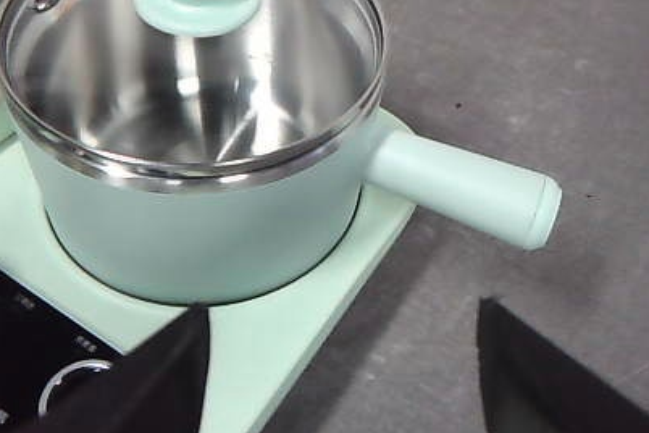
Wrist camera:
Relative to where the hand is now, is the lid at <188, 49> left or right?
Left
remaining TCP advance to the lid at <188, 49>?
About 17.9 cm
